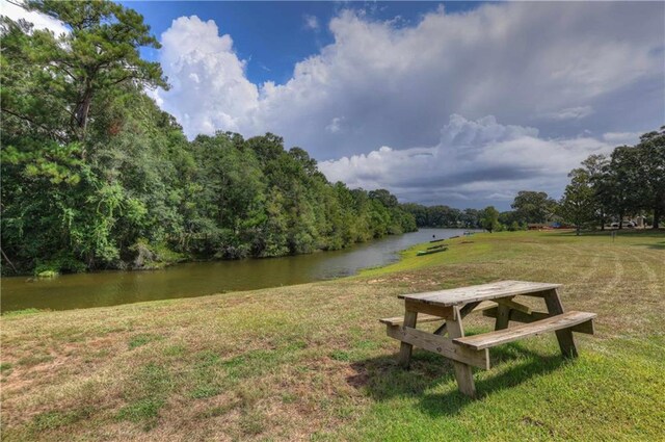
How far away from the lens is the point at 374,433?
2.70 m

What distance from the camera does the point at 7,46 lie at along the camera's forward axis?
15.4m

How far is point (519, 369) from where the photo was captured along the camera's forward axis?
12.2ft

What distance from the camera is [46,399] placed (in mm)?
3506

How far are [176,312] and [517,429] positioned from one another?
23.0 feet

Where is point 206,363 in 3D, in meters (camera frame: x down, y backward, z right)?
(1.88, -4.27, -1.67)

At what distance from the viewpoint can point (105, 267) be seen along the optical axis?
21.2m

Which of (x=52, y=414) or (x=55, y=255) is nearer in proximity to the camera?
(x=52, y=414)

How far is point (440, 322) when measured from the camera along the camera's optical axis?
18.7 ft

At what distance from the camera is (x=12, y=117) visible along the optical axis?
16672 mm

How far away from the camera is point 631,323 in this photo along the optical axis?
17.5 feet

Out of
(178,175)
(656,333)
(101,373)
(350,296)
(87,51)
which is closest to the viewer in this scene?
(101,373)

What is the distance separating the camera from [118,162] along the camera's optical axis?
19.2 metres

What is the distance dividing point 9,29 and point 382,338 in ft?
75.2

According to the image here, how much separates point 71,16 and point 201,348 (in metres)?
21.1

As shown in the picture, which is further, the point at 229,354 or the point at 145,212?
the point at 145,212

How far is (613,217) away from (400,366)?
62.4 m

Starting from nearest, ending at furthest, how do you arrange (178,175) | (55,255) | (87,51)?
(87,51)
(55,255)
(178,175)

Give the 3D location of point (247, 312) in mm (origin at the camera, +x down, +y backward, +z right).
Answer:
(1992, -7020, -1845)

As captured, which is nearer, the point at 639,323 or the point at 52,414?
the point at 52,414

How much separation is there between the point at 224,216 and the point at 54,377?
98.6 feet

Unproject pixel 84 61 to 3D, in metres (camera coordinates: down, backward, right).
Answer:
(-8.10, -16.42, -12.63)

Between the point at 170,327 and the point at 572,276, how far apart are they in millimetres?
11693
